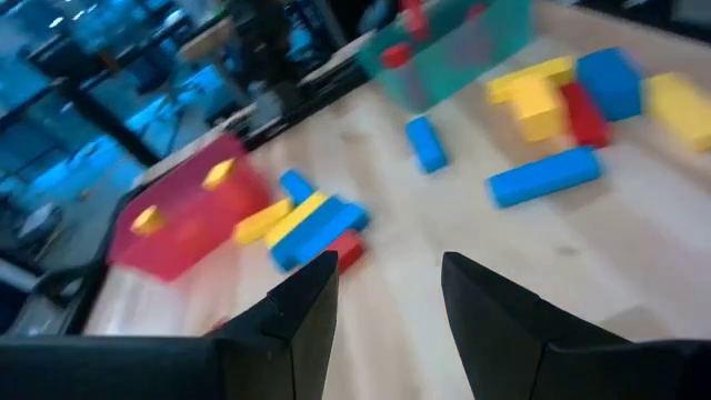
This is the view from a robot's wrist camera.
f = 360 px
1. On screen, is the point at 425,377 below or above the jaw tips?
below
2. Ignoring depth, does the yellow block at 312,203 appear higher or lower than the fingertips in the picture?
higher
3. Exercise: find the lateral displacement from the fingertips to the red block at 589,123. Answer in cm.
17 centimetres right
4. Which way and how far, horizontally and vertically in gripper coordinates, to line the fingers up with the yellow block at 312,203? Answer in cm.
6 centimetres left / 7 centimetres down
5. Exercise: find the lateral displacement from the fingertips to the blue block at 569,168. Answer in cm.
14 centimetres right
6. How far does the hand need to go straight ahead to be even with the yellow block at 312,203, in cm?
26 centimetres
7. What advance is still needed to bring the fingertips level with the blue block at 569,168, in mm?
158 millimetres
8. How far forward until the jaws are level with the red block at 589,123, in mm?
186 millimetres
